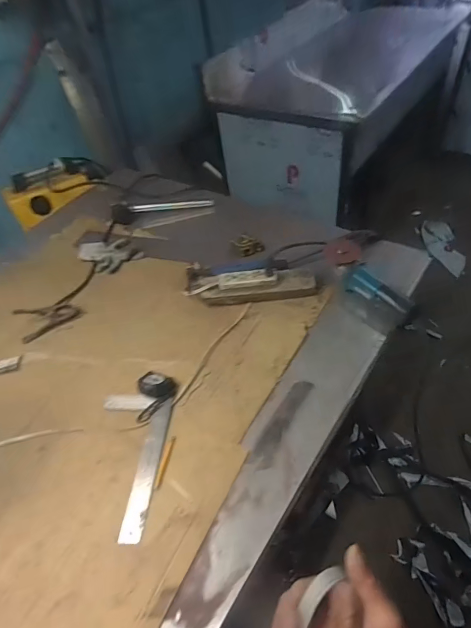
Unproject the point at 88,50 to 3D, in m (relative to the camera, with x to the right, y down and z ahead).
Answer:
(-0.583, -1.030, 1.825)

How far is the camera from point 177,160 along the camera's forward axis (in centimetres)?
228.9

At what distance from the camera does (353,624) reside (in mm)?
288

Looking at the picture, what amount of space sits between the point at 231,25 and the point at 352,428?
237.3 cm

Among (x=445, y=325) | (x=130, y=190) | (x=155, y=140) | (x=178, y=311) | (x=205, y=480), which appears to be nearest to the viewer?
(x=205, y=480)

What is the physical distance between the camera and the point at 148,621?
534 mm

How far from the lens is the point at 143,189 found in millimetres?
1548

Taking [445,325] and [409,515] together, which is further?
[445,325]

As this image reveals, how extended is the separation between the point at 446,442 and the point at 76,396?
1.387 m

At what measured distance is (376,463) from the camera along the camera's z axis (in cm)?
141.3

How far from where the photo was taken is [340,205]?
1.905 meters

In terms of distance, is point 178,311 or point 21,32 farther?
point 21,32

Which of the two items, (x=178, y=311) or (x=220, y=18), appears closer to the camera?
(x=178, y=311)

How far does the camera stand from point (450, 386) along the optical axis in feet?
5.584

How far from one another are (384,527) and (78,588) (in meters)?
1.107

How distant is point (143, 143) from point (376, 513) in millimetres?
2049

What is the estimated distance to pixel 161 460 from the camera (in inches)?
28.83

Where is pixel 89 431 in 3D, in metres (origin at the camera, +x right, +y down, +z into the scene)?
(-0.310, 0.261, 0.810)

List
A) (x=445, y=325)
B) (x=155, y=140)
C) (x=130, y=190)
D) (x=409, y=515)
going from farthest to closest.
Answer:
(x=155, y=140), (x=445, y=325), (x=130, y=190), (x=409, y=515)

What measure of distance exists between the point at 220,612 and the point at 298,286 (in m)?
0.743

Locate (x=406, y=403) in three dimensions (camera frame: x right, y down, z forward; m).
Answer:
(0.739, 0.394, 1.538)

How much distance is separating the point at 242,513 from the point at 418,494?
100.4 cm

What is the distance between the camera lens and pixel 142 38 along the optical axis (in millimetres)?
2087
